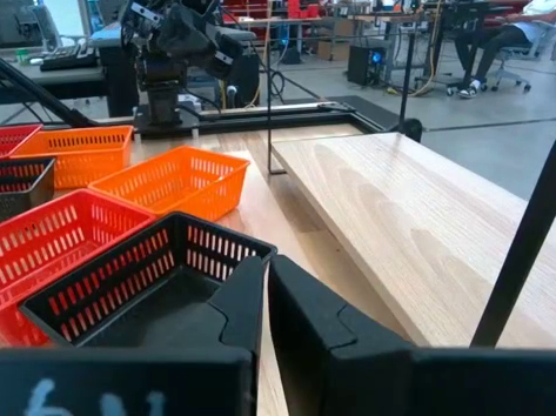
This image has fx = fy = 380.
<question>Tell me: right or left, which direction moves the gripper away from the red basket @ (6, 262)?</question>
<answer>right</answer>
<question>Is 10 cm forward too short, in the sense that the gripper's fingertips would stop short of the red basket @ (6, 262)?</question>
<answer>yep</answer>
